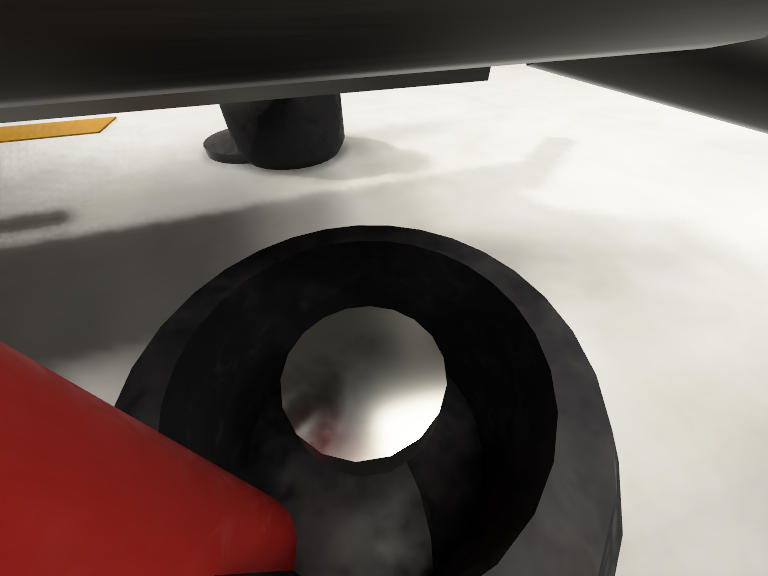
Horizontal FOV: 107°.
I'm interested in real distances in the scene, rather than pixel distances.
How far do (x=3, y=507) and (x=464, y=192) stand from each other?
3.749 feet

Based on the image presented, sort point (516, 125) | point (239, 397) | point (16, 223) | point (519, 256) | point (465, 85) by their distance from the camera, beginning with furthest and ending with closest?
point (465, 85) > point (516, 125) > point (16, 223) > point (519, 256) > point (239, 397)

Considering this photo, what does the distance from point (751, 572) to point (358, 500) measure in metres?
0.507

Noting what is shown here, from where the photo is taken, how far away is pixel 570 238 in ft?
2.807

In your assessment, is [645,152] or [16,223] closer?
[16,223]

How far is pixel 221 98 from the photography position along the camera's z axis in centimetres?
25.0

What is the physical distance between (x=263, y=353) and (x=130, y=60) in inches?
14.71

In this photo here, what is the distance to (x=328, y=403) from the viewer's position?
0.278 meters

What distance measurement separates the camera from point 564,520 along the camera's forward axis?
0.190m

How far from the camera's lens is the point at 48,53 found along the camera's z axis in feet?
0.372

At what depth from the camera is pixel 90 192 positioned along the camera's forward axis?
43.02 inches

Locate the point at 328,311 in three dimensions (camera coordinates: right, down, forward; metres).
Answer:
(-0.097, 0.041, 0.496)

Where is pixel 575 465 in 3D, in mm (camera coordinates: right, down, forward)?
(143, 132, 212)

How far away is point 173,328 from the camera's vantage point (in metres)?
0.304

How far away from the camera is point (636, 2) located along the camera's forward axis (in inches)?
6.17

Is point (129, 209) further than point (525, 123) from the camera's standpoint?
No

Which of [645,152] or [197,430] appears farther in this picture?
[645,152]

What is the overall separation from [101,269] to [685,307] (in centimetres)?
148.9

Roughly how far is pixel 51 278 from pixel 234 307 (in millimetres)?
810

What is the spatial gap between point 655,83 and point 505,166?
3.087 ft

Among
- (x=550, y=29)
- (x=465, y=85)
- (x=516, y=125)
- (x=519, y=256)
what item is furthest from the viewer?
(x=465, y=85)

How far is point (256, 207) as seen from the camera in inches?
39.43

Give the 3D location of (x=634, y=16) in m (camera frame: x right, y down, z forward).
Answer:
(0.147, -0.160, 0.167)
